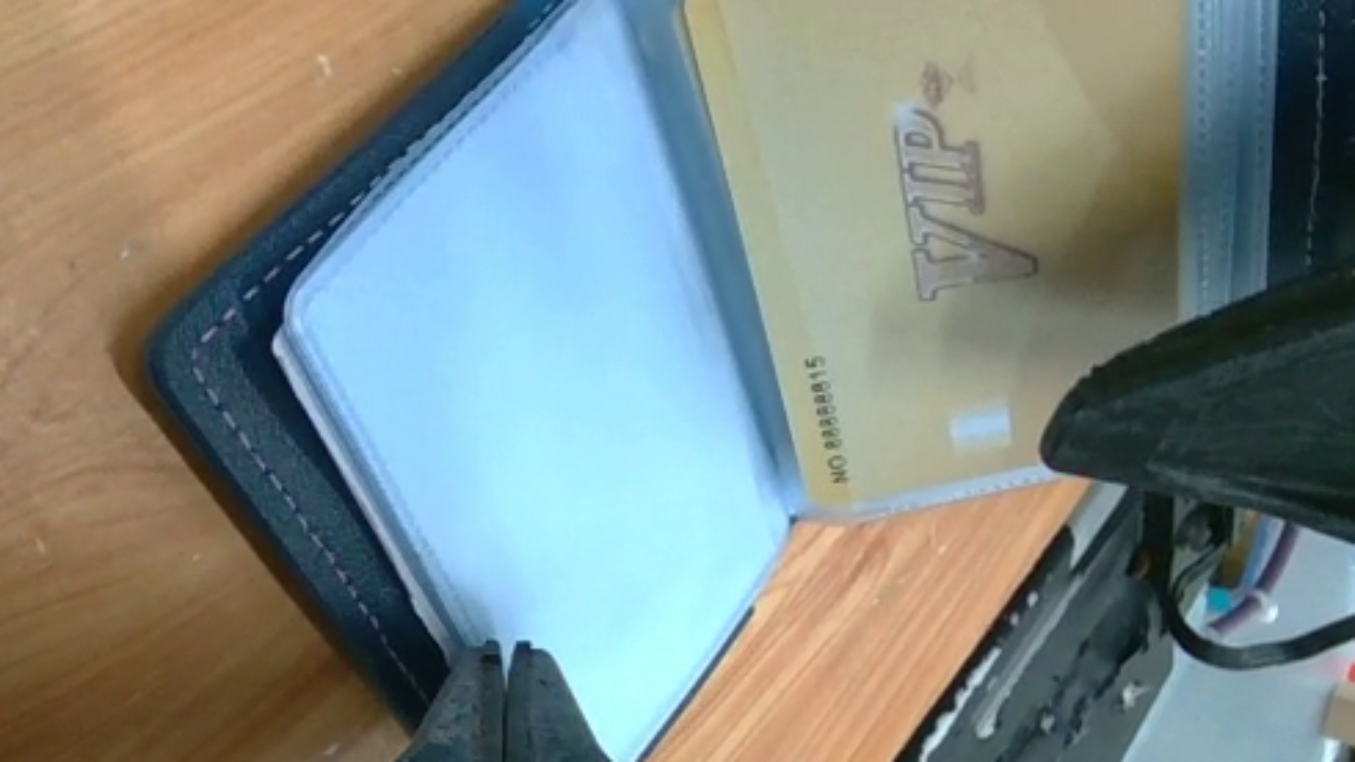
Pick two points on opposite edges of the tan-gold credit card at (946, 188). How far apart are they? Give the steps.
Physical size ~ 5.5 cm
Opposite edges: (744, 241), (1185, 127)
Size in the image = sqrt((1185 - 744)**2 + (241 - 127)**2) = 455 px
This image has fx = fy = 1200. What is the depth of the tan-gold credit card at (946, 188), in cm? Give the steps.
Distance from the camera = focal length * physical size / size in the image = 1200 * 5.5 / 455 = 14.5 cm
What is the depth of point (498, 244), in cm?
13.8
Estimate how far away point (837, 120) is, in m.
0.149
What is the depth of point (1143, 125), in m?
0.145
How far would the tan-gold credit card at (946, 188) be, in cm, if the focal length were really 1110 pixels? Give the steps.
Distance from the camera = focal length * physical size / size in the image = 1110 * 5.5 / 455 = 13.4 cm
